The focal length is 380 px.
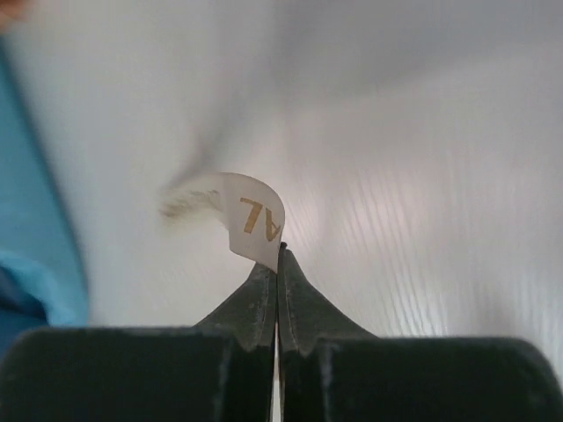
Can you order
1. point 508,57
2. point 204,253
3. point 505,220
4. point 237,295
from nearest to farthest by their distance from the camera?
point 237,295, point 508,57, point 505,220, point 204,253

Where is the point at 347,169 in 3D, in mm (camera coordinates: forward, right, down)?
(199, 35, -22)

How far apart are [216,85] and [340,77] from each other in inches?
2.54

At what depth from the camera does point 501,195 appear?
0.182 meters

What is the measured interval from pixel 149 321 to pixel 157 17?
0.783 feet

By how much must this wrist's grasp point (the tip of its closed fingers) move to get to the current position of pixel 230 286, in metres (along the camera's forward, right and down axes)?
(0.121, -0.034, 0.037)

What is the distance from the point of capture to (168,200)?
246 mm

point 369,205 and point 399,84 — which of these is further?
point 369,205

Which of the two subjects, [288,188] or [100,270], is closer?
[288,188]

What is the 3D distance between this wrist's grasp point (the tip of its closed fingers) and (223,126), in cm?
9.1

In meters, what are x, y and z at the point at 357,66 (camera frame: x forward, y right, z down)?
(0.172, 0.035, -0.066)

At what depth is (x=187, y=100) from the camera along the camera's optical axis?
0.206 meters

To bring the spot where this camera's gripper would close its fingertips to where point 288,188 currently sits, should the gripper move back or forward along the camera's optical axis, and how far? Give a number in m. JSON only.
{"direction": "forward", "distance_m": 0.066}

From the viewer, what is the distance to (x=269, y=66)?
18.3 centimetres

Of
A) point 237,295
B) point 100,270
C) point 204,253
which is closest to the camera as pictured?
point 237,295

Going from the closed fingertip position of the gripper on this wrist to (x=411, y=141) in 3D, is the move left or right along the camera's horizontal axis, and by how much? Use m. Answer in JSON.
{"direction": "right", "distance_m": 0.064}

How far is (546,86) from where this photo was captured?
0.506 feet

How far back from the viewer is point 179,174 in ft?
0.763

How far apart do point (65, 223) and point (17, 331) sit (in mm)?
104

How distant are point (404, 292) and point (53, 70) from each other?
24.7cm

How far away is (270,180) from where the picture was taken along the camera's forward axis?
0.708ft

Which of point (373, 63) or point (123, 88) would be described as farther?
point (123, 88)

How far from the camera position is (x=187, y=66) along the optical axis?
0.642 feet

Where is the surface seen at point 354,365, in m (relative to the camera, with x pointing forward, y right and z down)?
(0.031, 0.006, 0.013)

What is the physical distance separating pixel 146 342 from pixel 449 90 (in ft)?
0.561

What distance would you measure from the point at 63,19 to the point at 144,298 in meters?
0.204

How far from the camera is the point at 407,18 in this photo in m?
0.157
